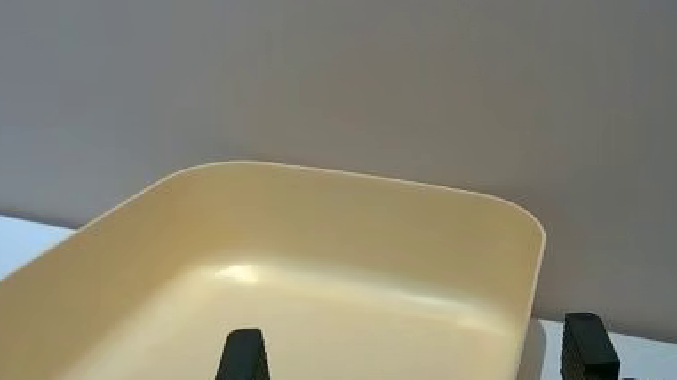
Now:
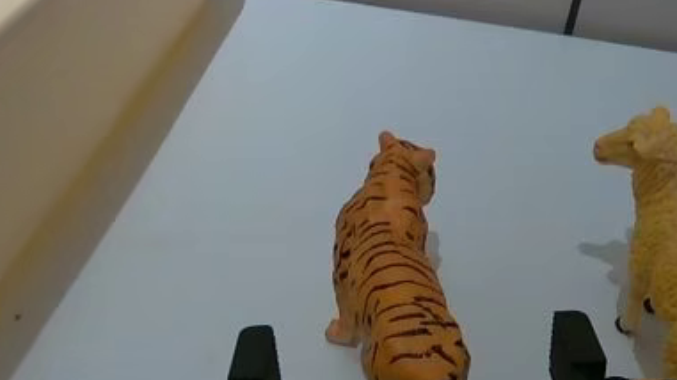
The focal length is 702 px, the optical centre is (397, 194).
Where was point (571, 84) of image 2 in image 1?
out of view
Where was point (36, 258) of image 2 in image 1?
out of view
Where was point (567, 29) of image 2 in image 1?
out of view
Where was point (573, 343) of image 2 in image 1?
on the gripper
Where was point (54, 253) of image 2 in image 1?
out of view
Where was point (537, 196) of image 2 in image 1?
out of view
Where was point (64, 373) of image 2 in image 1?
out of view
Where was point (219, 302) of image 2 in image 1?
out of view
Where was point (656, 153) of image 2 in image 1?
out of view
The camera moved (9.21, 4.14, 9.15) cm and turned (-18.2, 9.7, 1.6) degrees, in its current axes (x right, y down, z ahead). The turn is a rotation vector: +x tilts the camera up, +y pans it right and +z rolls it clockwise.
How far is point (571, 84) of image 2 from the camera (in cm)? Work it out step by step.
Match in image 1: out of view, so can't triangulate
Estimated depth: about 33.0 cm
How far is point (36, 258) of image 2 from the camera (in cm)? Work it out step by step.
Match in image 1: out of view, so can't triangulate
Estimated depth: about 22.7 cm
